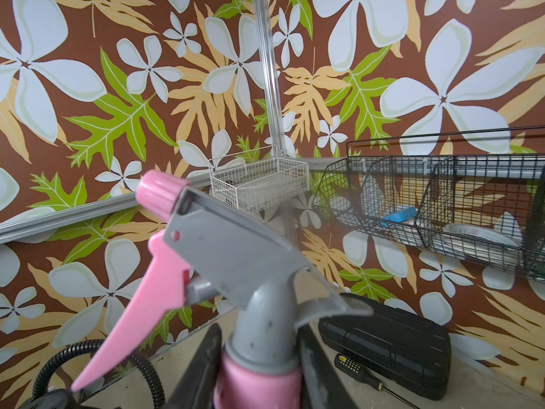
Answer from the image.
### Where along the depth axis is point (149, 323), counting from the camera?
10.1 cm.

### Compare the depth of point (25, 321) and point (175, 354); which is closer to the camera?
Point (25, 321).

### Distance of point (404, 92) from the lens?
48.6 cm.

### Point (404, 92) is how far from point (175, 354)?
80.4 cm.

